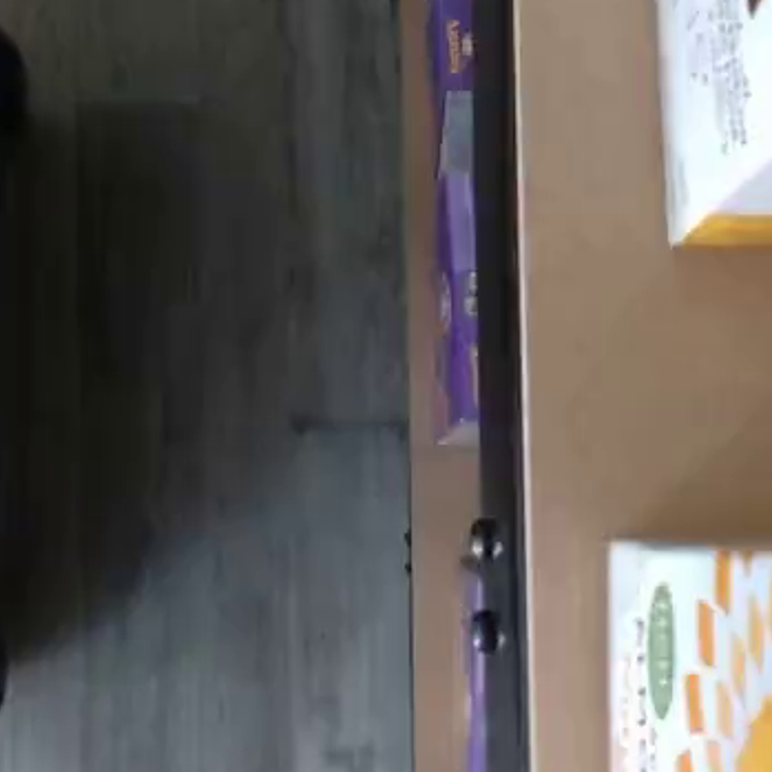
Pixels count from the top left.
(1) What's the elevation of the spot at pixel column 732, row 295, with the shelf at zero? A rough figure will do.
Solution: Its height is 0 cm.
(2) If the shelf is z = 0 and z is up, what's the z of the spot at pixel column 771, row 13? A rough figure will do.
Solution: It's 8 cm up.
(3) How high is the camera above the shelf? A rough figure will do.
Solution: It's 26 cm up.
